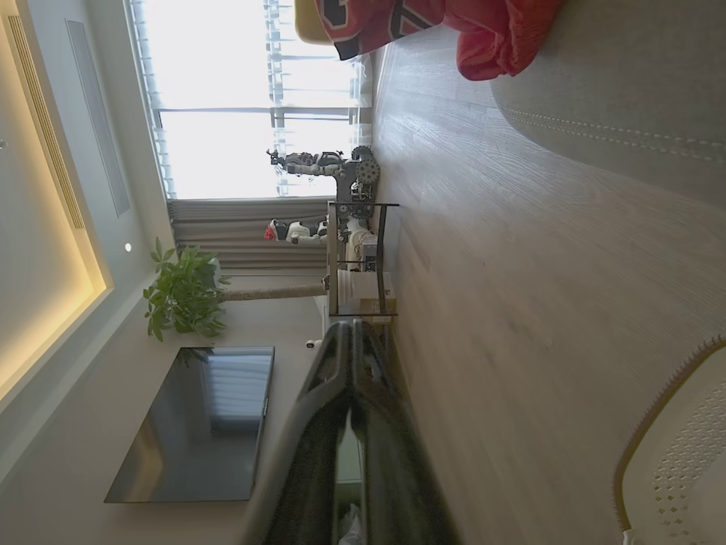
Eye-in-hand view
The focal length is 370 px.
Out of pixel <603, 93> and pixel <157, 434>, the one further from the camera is pixel <157, 434>.
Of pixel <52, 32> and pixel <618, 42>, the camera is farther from pixel <52, 32>.
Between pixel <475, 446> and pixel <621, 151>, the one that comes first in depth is pixel <621, 151>.
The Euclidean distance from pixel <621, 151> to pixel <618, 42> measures 0.2 ft.
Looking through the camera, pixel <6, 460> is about 7.6 ft away.
